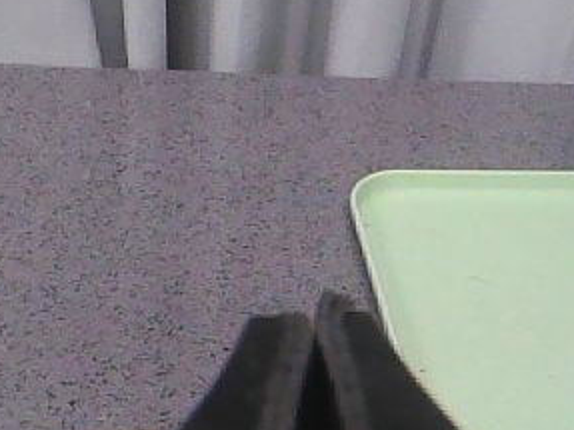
Who's farther from the camera here, the surface at 407,413 or the surface at 477,181?
1) the surface at 407,413
2) the surface at 477,181
2
Which has more distance from the camera: the surface at 139,197 or the surface at 507,81?
1) the surface at 507,81
2) the surface at 139,197
1
What's the depth to the surface at 537,359?
1) 166.0 cm
2) 46.7 cm
3) 88.1 cm
2
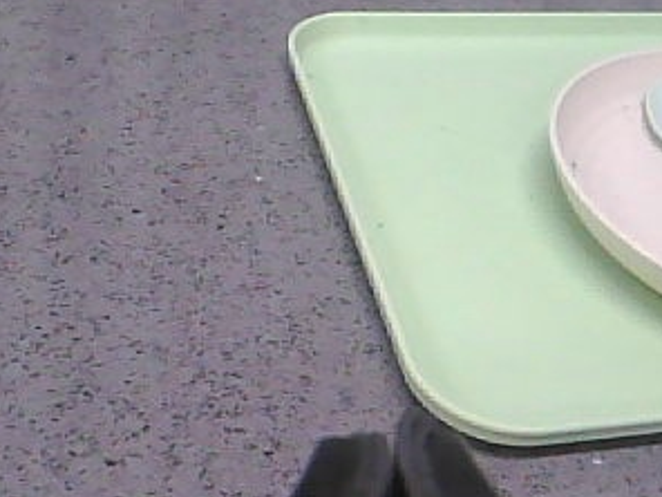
Who's farther from the camera here, the surface at 625,319 or the surface at 218,464?
1) the surface at 218,464
2) the surface at 625,319
2
Which has more distance from the camera: the surface at 455,339 or the surface at 642,227?
1) the surface at 642,227
2) the surface at 455,339
1
What's the depth to the surface at 144,422?
1) 32.9 cm
2) 72.3 cm
3) 159.1 cm
1
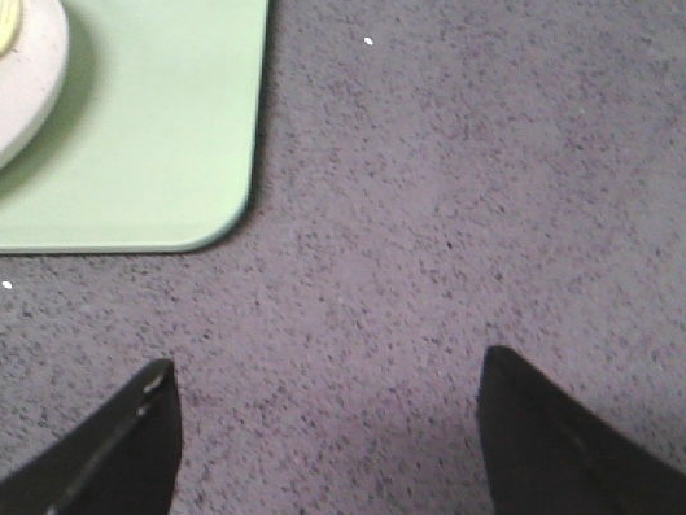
Which has more distance from the camera: the tray at 175,86 or the surface at 560,305?
1) the surface at 560,305
2) the tray at 175,86
2
What's the depth to the surface at 630,387?
1) 7.0 cm
2) 27.3 cm
3) 13.8 cm
4) 54.1 cm
2
